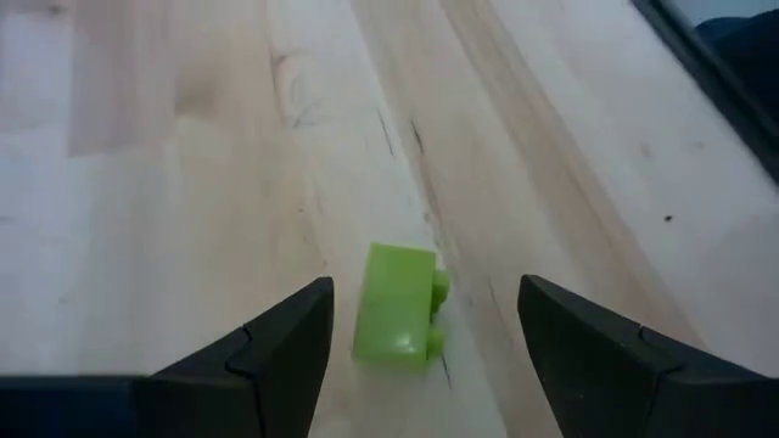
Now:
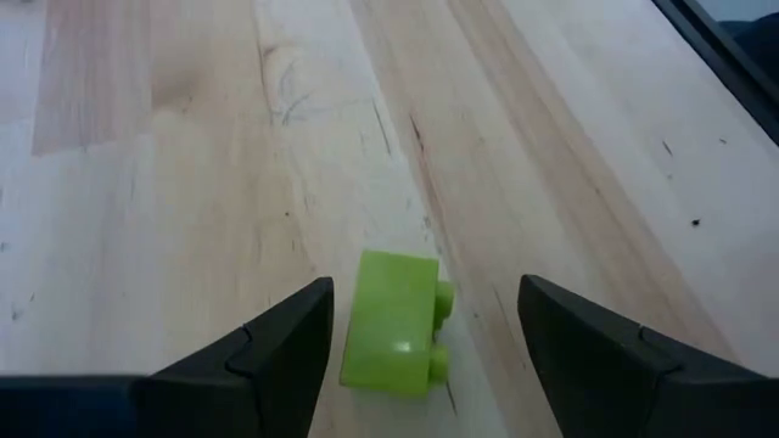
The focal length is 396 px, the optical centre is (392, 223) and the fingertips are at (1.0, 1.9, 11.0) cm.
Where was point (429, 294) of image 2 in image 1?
[427, 282]
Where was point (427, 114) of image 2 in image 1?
[427, 120]
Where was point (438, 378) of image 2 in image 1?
[435, 353]
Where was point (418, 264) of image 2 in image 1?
[418, 257]
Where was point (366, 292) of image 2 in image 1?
[375, 280]
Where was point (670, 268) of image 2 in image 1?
[644, 261]
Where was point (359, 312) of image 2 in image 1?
[368, 297]
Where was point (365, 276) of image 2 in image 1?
[373, 267]
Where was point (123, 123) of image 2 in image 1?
[149, 128]
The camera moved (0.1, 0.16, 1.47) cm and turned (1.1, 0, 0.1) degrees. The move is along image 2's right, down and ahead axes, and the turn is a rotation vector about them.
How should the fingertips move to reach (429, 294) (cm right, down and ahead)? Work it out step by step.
In image 1: (427, 282)
Lens distortion: small
With the camera's turn undone = (427, 282) rotated by (-1.1, 0, -0.1) degrees = (427, 290)
Disparity in y = 290 − 294 = -4 px, too small to triangulate
Depth by eye ≈ 9.4 cm
Right of the camera = (x − centre x) × depth ÷ focal length = (429 − 392) × 9.4 ÷ 396 = 0.9 cm
Down from the camera = (y − centre y) × depth ÷ focal length = (294 − 223) × 9.4 ÷ 396 = 1.7 cm
From the fingertips = (right, down, depth) − fingertips = (0.9, 1.7, 9.4) − (1.0, 1.9, 11.0) = (-0.1, -0.2, -1.6) cm
Between the fingers? yes
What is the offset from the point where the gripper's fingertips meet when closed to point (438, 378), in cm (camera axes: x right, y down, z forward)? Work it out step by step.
In image 1: (435, 353)
Lens distortion: small
With the camera's turn undone = (435, 353) rotated by (-1.1, 0, -0.1) degrees = (436, 361)
Disparity in y = 361 − 378 = -17 px
Pixels from centre = 361 − 223 = 138 px
Depth = (focal length × move down − pixels from centre × move ahead) ÷ disparity = (396 × 0.16 − 138 × 1.47) ÷ (-17) = (63.36 − 202.86) ÷ (-17) = -139.5 ÷ (-17) = 8.2 cm
Right of the camera = (x − centre x) × depth ÷ focal length = (438 − 392) × 8.2 ÷ 396 = 1.0 cm
Down from the camera = (y − centre y) × depth ÷ focal length = (378 − 223) × 8.2 ÷ 396 = 3.2 cm
From the fingertips = (right, down, depth) − fingertips = (1.0, 3.2, 8.2) − (1.0, 1.9, 11.0) = (0.0, 1.3, -2.8) cm
Between the fingers? maybe
